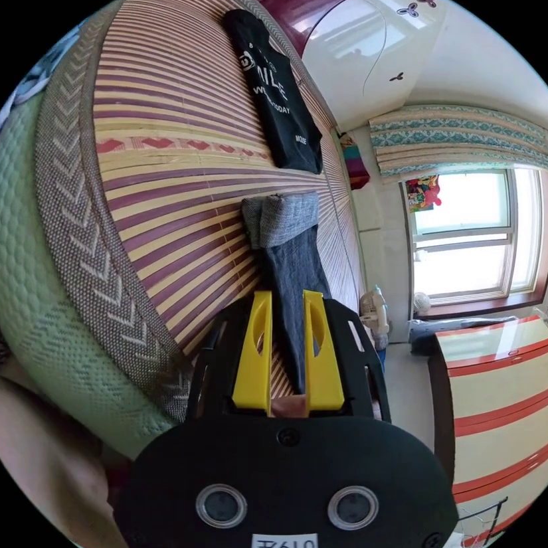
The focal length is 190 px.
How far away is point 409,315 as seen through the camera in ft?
8.046

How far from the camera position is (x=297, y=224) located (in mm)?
275

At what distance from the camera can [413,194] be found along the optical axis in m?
1.946

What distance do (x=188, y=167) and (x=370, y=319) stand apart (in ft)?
5.495

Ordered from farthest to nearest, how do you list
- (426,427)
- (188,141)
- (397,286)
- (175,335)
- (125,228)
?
(397,286), (426,427), (188,141), (175,335), (125,228)

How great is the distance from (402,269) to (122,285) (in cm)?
291.8

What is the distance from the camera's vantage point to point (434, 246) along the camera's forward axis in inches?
86.59

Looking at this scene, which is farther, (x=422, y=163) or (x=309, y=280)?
(x=422, y=163)

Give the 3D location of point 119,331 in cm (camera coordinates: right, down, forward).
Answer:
(-11.2, 3.8, 10.4)

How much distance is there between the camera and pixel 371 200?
2114mm

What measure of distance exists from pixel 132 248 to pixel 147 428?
0.157 metres

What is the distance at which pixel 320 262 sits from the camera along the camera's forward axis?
44.4cm

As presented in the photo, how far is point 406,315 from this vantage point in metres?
2.511

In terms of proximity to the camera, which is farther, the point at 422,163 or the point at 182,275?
the point at 422,163

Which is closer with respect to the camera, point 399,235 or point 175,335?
point 175,335

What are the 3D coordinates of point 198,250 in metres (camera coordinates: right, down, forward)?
(-0.075, -0.025, 0.178)

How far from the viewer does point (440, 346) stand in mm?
1678

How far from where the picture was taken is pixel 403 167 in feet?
5.350

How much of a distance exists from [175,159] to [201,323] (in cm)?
16.4

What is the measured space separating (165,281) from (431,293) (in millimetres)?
3659

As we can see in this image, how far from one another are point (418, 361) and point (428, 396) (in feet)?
2.241

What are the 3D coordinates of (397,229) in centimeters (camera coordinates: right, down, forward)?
(161.8, -62.2, 212.1)

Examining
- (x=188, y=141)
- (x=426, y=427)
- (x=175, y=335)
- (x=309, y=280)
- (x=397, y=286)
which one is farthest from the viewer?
(x=397, y=286)
